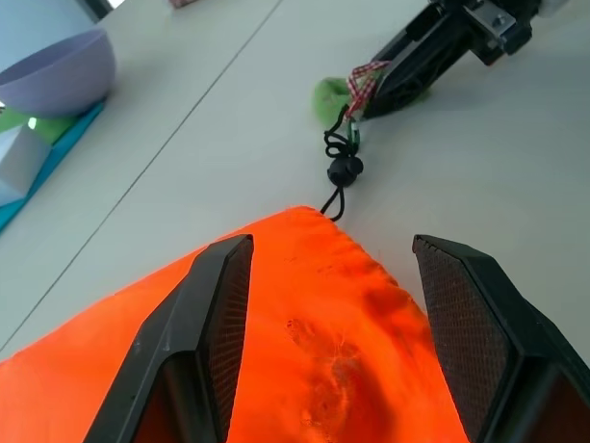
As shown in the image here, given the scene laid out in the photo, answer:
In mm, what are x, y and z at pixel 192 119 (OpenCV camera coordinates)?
(-88, -88, 330)

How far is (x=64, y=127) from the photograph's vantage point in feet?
1.366

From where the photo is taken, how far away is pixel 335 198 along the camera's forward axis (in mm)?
211

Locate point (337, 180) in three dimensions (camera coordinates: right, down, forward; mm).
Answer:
(23, -22, 208)

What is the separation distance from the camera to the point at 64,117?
0.412 m

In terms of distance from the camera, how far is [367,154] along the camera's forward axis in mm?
222

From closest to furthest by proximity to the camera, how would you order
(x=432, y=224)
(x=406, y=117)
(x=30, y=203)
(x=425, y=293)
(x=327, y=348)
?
(x=425, y=293) → (x=327, y=348) → (x=432, y=224) → (x=406, y=117) → (x=30, y=203)

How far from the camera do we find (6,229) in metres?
0.340

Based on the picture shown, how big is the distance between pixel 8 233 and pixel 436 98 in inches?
14.35

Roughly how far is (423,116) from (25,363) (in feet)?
0.833

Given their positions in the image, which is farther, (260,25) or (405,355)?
(260,25)

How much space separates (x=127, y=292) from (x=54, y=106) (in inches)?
11.58

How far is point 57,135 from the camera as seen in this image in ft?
1.351

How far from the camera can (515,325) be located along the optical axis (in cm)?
6.3

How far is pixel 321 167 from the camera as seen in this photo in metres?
0.229

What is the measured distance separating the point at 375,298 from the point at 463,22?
0.151 meters

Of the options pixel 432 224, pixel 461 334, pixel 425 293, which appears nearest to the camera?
pixel 461 334

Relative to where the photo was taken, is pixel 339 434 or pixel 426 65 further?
pixel 426 65

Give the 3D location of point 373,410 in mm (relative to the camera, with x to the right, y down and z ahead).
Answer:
(25, 60, 120)

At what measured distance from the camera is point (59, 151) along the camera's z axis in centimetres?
39.6

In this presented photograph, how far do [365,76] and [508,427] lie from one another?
19.3 cm

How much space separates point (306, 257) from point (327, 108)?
109 mm
